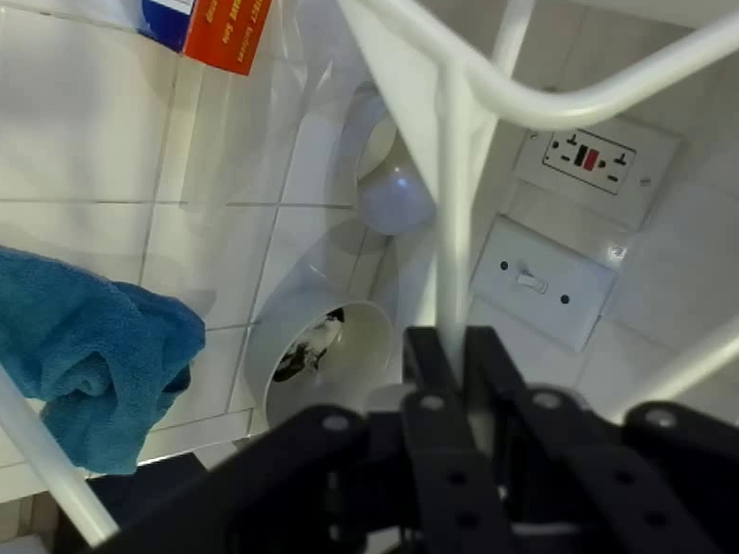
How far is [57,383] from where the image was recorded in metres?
0.457

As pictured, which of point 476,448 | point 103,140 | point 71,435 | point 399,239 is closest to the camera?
point 476,448

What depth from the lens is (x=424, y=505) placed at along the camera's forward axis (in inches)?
3.63

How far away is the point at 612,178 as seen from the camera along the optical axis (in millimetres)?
513

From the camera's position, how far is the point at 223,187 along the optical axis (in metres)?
0.514

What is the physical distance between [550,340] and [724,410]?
12.9 cm

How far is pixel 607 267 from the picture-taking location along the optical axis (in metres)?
0.520

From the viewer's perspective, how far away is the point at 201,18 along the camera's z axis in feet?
1.240

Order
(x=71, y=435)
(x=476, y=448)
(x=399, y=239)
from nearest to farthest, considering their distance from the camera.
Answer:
(x=476, y=448) → (x=71, y=435) → (x=399, y=239)

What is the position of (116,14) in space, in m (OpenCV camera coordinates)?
(-0.150, -0.155, 0.404)

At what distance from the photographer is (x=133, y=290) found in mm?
493

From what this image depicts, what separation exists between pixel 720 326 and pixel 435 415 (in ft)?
1.365

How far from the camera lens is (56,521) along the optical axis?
1877 millimetres

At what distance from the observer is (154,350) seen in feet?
1.553

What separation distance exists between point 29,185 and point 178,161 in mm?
101

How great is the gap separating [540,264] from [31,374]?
0.385 metres

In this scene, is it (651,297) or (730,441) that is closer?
(730,441)

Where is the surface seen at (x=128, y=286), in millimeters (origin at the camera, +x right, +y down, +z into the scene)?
(-174, 7, 490)

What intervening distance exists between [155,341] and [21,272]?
0.329 feet

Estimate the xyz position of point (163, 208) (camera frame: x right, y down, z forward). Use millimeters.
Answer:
(-147, -49, 488)

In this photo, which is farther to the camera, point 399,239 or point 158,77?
point 399,239

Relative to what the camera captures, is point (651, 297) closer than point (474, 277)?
Yes

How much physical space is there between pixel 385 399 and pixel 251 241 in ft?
1.416
